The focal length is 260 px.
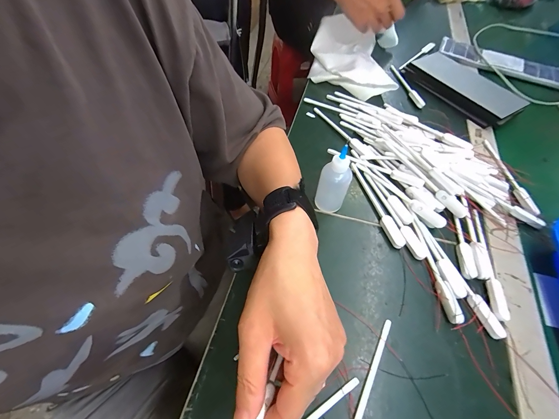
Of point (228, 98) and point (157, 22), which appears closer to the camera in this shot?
point (157, 22)

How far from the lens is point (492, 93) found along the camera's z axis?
447 millimetres

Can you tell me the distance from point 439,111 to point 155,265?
51.3 cm

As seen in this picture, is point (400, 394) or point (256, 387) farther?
point (400, 394)

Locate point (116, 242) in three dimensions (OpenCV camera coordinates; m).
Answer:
(-0.134, 0.027, 0.211)

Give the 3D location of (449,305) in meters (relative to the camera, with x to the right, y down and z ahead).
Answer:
(0.184, 0.103, 0.278)

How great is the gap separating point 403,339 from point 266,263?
18.9cm

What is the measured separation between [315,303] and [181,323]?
259mm

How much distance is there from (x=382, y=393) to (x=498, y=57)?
676 mm

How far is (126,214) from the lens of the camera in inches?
8.28

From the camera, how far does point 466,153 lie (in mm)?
381

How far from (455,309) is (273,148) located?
0.266 meters

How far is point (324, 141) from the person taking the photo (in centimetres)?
44.4

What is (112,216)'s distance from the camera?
0.201m

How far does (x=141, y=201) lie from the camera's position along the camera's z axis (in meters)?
0.219

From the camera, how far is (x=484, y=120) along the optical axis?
17.38 inches

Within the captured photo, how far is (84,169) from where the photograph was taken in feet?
0.577

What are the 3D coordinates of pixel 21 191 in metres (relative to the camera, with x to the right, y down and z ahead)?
(-0.151, -0.011, 0.151)

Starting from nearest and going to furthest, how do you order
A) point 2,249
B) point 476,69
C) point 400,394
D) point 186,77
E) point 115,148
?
point 2,249 < point 115,148 < point 186,77 < point 400,394 < point 476,69

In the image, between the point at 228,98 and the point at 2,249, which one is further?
the point at 228,98

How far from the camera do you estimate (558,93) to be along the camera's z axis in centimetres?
49.9

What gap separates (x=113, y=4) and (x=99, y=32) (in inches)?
0.86

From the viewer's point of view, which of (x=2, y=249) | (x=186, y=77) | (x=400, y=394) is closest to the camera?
(x=2, y=249)
